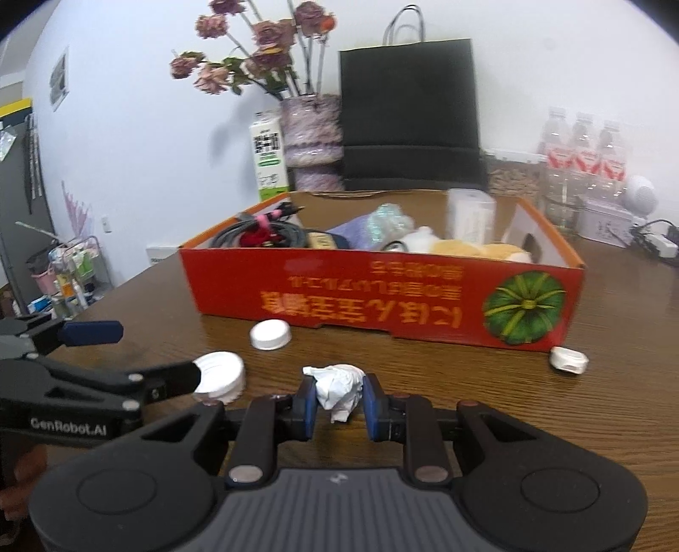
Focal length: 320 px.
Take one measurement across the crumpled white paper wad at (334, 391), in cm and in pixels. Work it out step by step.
True size ≈ 2.6 cm
Opposite edges: (333, 365), (337, 422)
Apparent size = √((337 − 333)² + (422 − 365)²) = 57 px
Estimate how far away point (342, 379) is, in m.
0.134
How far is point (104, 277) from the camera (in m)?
1.465
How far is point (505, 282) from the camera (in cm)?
18.2
